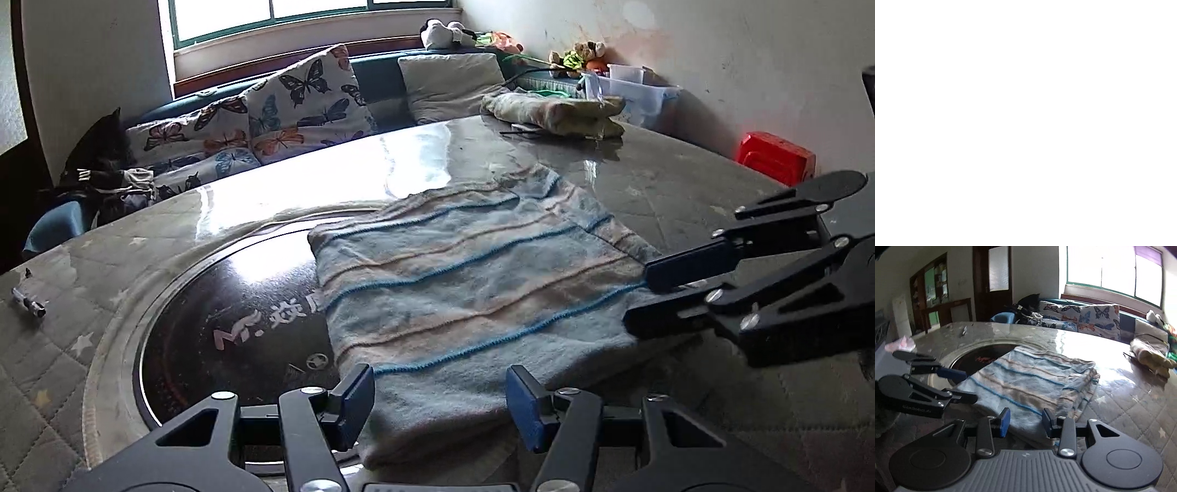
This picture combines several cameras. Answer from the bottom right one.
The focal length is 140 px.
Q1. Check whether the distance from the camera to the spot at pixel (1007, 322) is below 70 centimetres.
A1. no

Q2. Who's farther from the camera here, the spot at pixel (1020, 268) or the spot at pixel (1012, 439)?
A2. the spot at pixel (1020, 268)

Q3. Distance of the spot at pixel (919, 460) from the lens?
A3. about 3.9 centimetres

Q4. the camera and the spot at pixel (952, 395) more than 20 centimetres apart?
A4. no

